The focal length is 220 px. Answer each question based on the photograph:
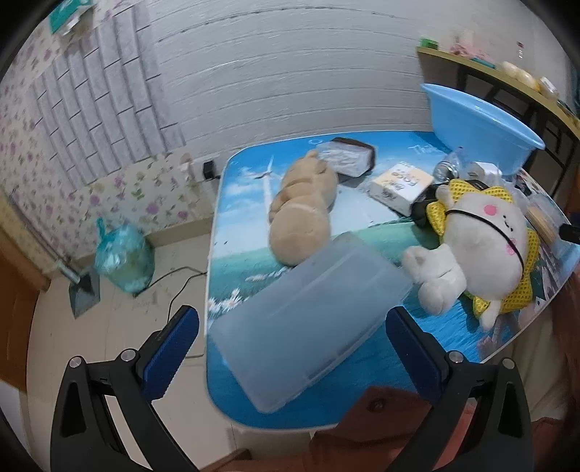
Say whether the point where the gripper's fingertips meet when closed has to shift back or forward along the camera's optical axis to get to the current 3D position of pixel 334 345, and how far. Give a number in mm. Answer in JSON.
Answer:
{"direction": "back", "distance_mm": 21}

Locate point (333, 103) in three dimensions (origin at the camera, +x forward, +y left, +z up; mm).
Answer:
(653, -146, 481)

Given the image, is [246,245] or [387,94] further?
[387,94]

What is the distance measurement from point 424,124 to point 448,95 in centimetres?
55.6

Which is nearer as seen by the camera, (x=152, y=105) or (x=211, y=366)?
(x=211, y=366)

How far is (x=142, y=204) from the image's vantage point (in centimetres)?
78.4

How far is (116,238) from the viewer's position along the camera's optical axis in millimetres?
733

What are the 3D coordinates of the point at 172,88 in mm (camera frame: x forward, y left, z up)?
(495, 371, 482)

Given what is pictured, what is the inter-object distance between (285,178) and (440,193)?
130mm

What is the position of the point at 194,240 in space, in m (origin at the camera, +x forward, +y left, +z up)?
(0.962, 0.447, 0.009)

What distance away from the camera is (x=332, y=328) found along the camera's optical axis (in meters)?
0.115

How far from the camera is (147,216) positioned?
83.8 cm

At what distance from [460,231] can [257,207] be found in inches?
7.25

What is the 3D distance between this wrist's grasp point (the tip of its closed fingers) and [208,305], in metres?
0.069

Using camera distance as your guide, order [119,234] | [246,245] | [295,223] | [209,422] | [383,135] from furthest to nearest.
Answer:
1. [119,234]
2. [209,422]
3. [383,135]
4. [246,245]
5. [295,223]

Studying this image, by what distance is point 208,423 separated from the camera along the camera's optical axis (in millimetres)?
477

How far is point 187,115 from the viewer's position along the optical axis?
0.583m

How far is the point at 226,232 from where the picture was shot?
0.205 meters

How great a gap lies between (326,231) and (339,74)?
704 mm

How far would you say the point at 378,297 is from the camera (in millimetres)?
120

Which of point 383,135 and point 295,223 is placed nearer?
point 295,223

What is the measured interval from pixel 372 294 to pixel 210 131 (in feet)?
2.420

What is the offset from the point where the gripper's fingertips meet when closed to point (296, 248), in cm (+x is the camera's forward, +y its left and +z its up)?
(1.2, -0.4, 3.1)

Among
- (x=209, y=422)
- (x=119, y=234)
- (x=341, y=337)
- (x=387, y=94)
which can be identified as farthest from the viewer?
(x=119, y=234)

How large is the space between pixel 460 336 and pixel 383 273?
7.9 cm

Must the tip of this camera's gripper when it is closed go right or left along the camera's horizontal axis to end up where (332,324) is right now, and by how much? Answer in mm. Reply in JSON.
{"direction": "right", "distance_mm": 23}

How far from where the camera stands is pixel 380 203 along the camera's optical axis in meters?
0.206
